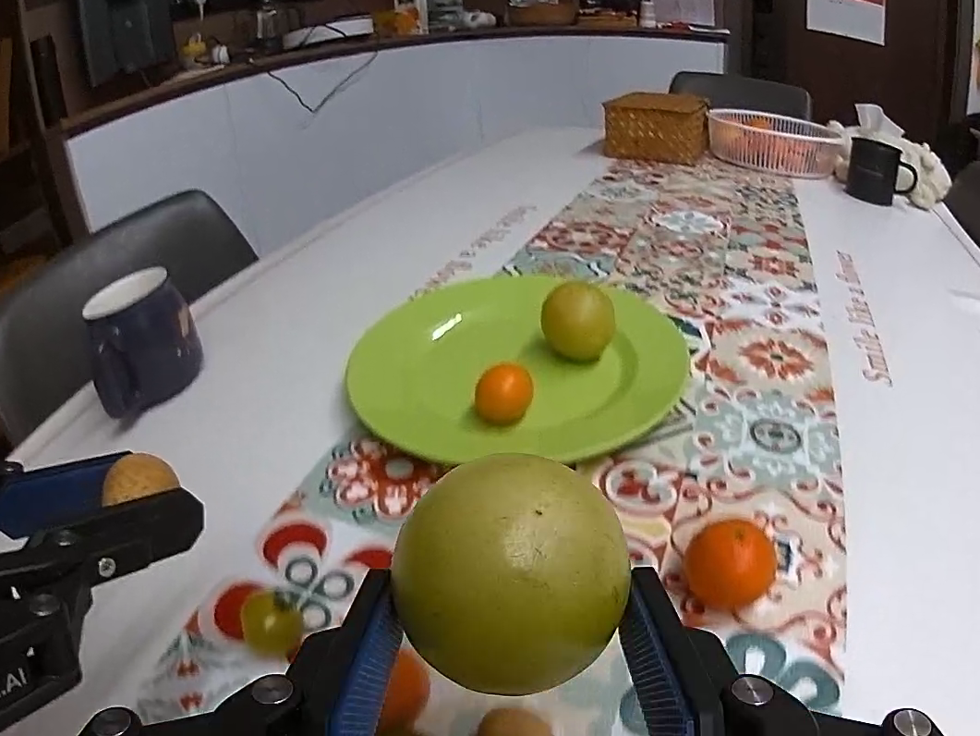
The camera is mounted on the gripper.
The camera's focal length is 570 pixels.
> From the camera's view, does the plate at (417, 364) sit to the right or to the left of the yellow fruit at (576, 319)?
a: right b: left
b
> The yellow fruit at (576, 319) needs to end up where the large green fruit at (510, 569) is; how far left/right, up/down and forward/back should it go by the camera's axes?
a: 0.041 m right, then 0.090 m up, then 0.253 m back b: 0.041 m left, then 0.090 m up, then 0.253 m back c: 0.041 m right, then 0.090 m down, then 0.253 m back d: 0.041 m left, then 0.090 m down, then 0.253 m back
d
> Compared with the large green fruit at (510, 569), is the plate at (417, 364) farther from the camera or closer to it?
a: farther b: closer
a
